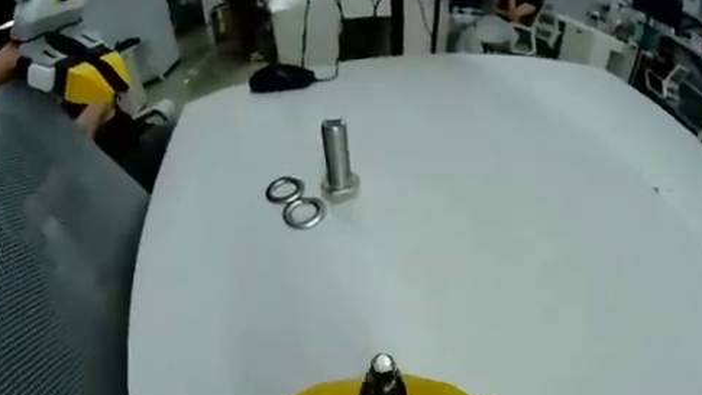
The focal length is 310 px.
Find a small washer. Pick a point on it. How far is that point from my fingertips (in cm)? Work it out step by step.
Where the fingertips would meet: pixel (397, 365), depth ≈ 12.8 cm
Small washer: pixel (316, 203), depth ≈ 25.2 cm
Ahead = object depth - fingertip depth = 25.2 - 12.8 = 12.4 cm
Right of the fingertips ≈ -5.8 cm
Down from the fingertips ≈ -8.7 cm
Distance = √(ahead² + right² + down²) = √(12.4² + (-5.8)² + (-8.7)²) = 16.2 cm
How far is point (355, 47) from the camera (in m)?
1.958
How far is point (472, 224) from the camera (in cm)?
23.5
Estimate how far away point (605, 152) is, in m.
0.322
